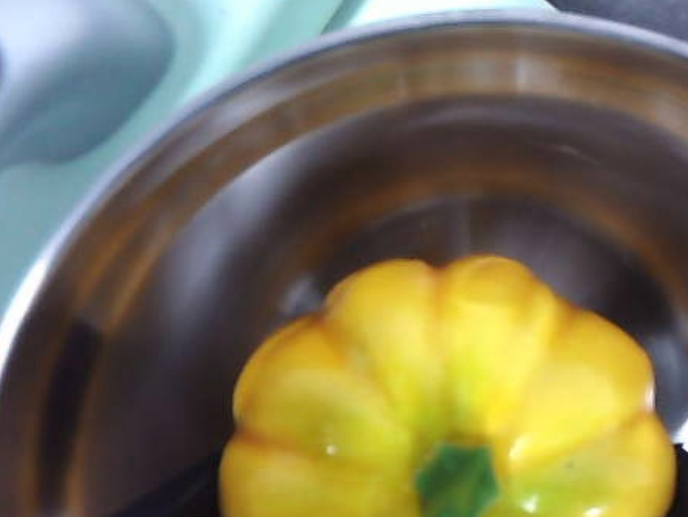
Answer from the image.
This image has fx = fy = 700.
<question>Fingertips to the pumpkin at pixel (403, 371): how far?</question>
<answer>3.2 cm</answer>
